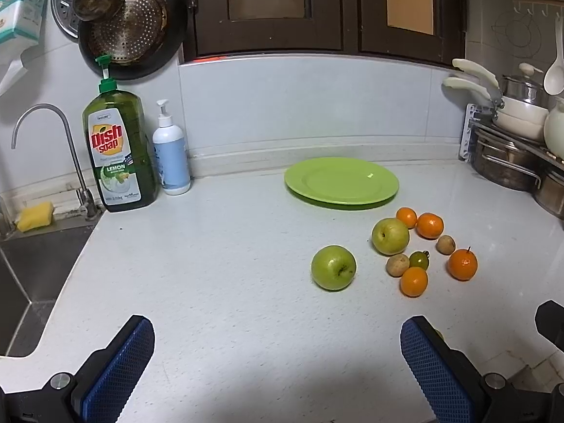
The green plate is at a depth of 586 mm.
Measured across, the green apple at (x=333, y=266) comes to 49 mm.
